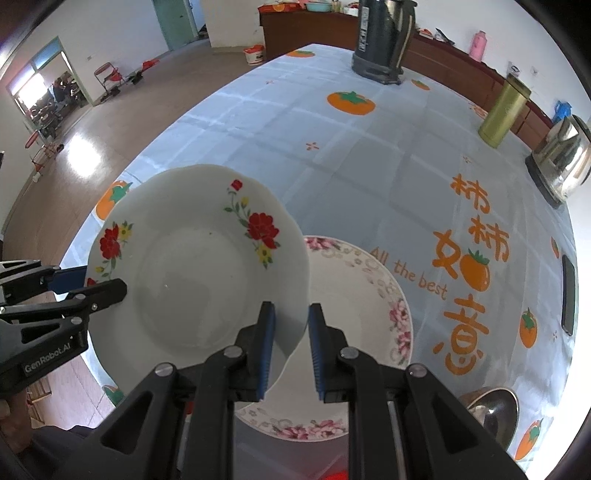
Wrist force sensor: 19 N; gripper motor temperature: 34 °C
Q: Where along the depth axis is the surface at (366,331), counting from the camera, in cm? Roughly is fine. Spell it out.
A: Eighteen centimetres.
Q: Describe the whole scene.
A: Black gripper arms reach over a table covered with a pale cloth printed with orange fruit and Chinese characters, where one floral white dish is held up above another. Bottles, a kettle and a metal bowl also sit on the table. Behind it are a tiled floor, red folding chairs and a doorway.
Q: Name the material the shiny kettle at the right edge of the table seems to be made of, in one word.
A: Metal
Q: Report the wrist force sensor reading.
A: The wrist force sensor reads 19 N.
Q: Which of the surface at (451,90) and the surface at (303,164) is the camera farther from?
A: The surface at (451,90).
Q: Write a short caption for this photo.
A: Robot gripper holding a floral plate
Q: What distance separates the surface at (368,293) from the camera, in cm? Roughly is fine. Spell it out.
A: Eighteen centimetres.
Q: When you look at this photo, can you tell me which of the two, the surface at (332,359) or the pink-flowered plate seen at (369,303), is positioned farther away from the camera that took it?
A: The pink-flowered plate seen at (369,303).
